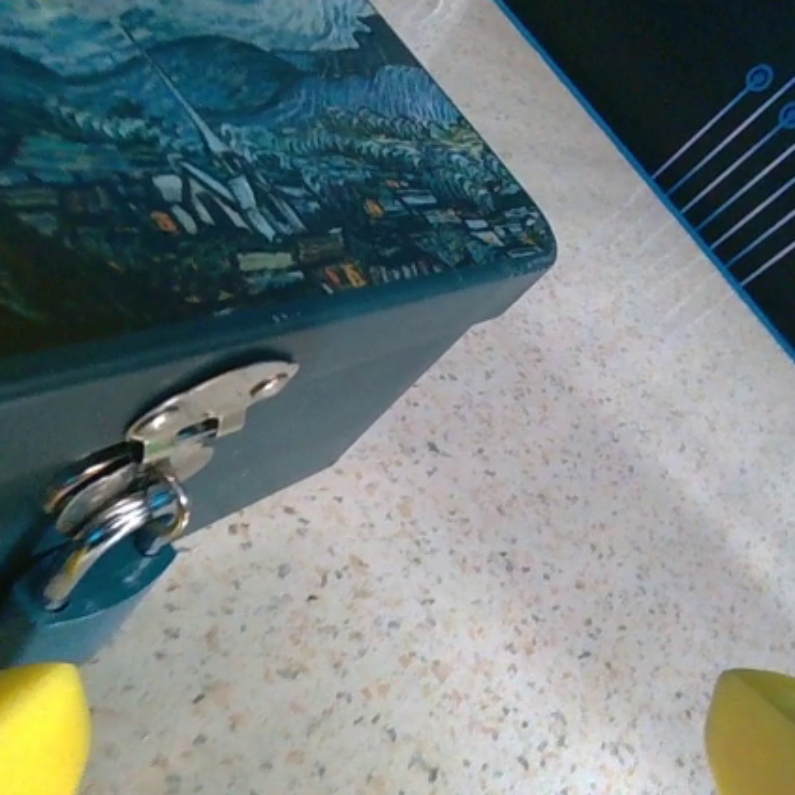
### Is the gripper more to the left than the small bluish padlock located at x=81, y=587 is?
no

